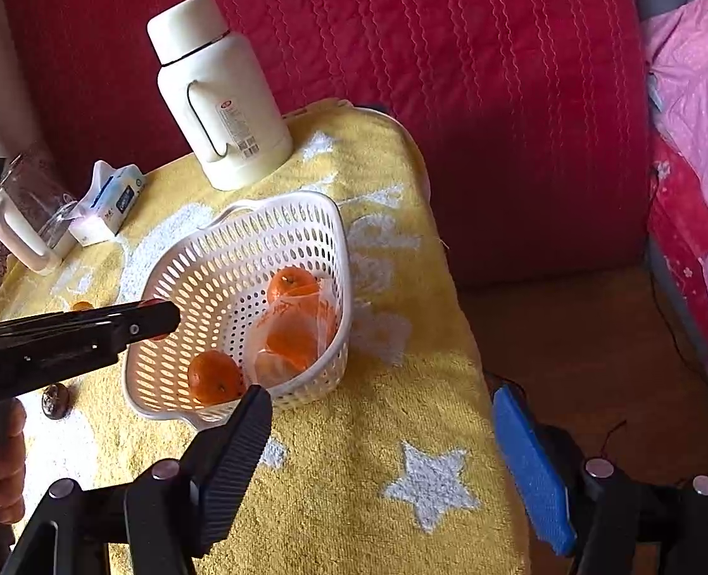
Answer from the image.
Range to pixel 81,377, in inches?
About 13.3 inches.

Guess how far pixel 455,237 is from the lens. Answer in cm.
About 101.9 centimeters.

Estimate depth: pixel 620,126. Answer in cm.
About 76.9 centimeters.

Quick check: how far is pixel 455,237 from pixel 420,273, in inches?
About 29.8 inches.

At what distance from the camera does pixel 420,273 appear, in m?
About 0.305 meters.

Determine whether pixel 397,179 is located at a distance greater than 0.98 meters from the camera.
No.

